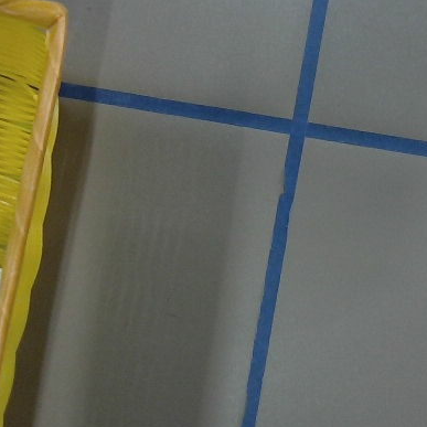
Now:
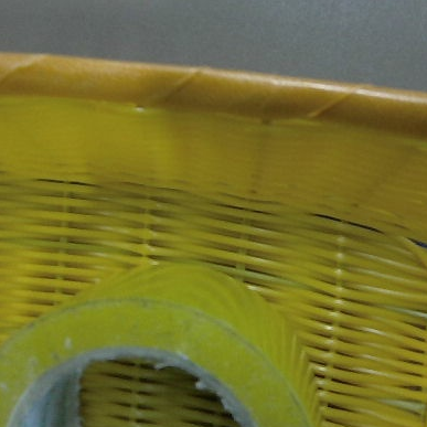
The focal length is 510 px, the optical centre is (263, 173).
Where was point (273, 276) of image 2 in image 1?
out of view
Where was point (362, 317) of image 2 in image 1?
[1, 127]
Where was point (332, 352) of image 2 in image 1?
out of view
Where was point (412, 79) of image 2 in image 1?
[50, 0]
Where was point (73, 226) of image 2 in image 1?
out of view
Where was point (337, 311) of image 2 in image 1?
out of view
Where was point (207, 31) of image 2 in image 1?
out of view
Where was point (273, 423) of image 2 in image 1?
out of view
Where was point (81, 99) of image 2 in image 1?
out of view
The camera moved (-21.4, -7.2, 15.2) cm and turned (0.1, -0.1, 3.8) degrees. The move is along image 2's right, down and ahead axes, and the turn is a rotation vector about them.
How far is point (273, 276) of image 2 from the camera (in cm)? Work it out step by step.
In image 1: out of view, so can't triangulate
Estimated depth ≈ 19.4 cm
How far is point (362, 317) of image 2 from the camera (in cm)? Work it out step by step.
In image 1: (1, 127)
Lens distortion: small
With the camera's turn undone = (1, 127) rotated by (-0.1, 0.1, -3.8) degrees = (0, 145)
Parallax in x = 0 − 362 = -362 px
Pixels from centre = 0 − 263 = -263 px
Depth = (focal length × move right − pixels from centre × move ahead) / parallax = (510 × (-21.4) − (-263) × 15.2) / (-362) = (-10914 − (-3997.6)) / (-362) = -6916.4 / (-362) = 19.1 cm
